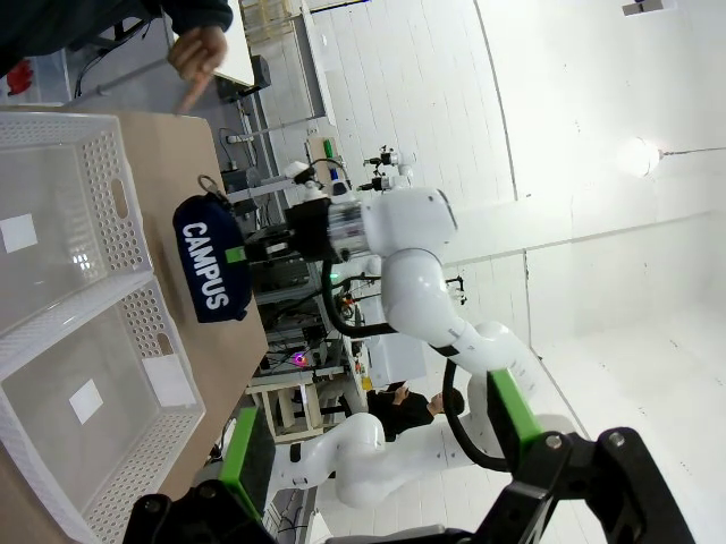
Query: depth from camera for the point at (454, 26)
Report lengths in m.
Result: 2.89 m from the camera.
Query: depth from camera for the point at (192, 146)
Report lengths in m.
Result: 0.73 m from the camera.
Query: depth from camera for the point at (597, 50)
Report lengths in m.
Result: 2.77 m from the camera.
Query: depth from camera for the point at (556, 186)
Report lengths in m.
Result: 3.28 m from the camera.
